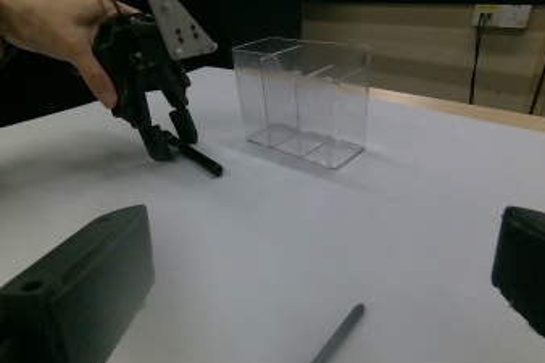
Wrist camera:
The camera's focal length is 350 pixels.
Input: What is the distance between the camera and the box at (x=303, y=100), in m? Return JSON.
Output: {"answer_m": 0.313}
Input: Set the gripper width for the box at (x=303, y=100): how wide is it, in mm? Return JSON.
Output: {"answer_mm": 133}
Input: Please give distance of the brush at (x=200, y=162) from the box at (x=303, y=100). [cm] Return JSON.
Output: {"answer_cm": 11.9}
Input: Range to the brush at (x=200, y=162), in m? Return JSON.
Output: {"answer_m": 0.348}
